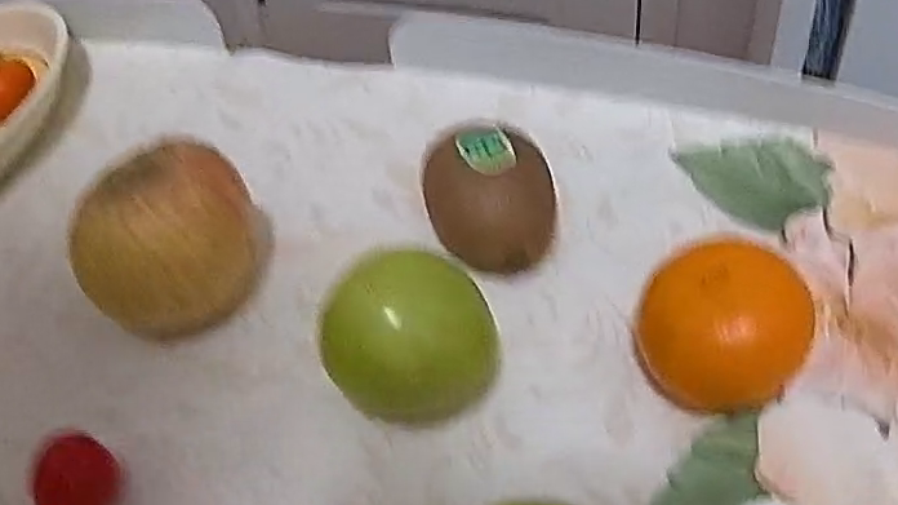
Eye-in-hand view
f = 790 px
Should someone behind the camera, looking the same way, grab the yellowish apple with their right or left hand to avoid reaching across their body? Left.
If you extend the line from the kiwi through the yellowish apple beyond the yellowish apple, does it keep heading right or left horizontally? Left.
